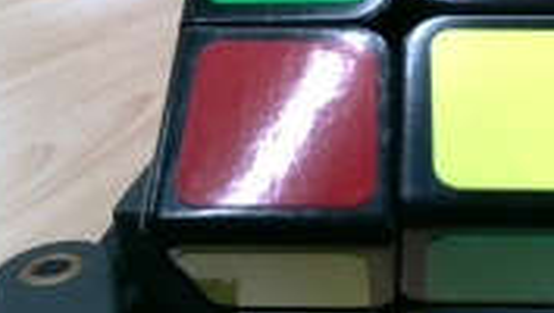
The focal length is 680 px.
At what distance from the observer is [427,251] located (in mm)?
63

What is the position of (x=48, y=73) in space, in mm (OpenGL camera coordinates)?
(-102, 38, -329)

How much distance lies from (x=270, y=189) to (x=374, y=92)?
1.3cm

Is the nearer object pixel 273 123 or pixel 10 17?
pixel 273 123

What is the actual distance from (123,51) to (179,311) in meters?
0.28

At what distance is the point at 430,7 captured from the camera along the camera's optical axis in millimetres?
68

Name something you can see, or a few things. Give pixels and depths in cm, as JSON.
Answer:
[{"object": "cube", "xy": [511, 29], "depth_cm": 6.4}]

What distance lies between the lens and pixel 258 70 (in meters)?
0.07

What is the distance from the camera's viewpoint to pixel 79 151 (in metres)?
0.29

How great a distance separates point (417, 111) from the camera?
0.203 ft

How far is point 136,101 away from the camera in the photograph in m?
0.32

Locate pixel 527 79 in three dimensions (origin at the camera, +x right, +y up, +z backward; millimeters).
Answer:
(24, 7, -61)

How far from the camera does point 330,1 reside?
6.9 centimetres

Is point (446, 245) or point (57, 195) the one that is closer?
point (446, 245)

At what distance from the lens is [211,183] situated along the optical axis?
63 mm

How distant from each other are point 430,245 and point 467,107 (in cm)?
1.3
